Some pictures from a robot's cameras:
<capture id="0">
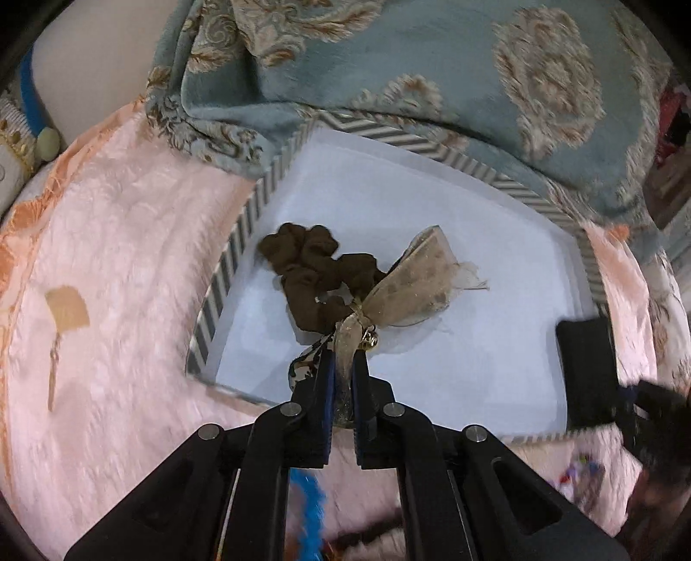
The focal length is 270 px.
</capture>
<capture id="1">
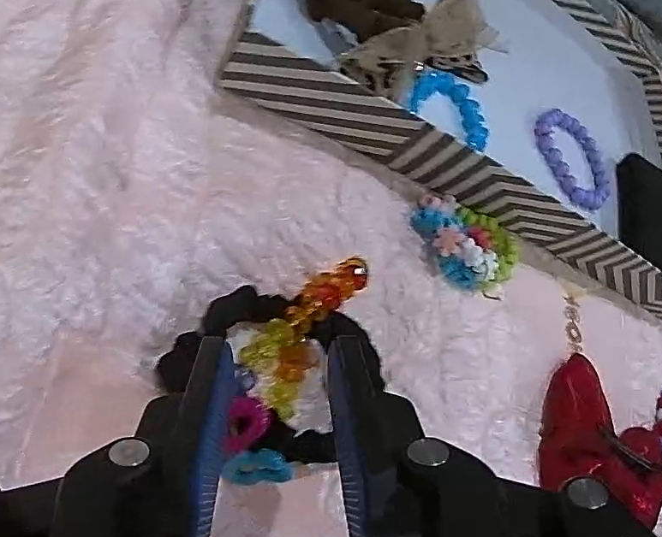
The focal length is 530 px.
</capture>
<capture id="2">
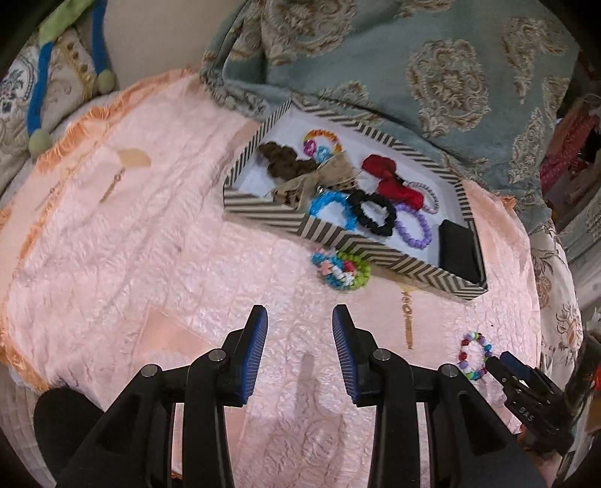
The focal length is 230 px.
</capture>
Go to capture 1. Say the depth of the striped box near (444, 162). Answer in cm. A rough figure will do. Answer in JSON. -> {"estimate_cm": 21}
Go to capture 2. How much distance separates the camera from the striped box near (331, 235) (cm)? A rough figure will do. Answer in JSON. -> {"estimate_cm": 21}
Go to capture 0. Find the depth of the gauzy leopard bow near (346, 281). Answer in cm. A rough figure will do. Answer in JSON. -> {"estimate_cm": 15}
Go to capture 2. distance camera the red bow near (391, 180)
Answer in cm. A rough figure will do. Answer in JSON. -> {"estimate_cm": 28}
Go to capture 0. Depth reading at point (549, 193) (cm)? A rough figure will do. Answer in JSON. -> {"estimate_cm": 25}
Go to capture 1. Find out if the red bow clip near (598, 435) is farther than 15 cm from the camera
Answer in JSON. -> {"estimate": true}
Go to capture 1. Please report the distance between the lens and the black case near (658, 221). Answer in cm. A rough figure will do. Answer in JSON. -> {"estimate_cm": 28}
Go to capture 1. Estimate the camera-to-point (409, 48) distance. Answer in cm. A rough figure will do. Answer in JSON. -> {"estimate_cm": 21}
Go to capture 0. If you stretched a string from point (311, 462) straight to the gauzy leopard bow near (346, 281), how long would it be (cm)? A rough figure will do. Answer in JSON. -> {"estimate_cm": 10}
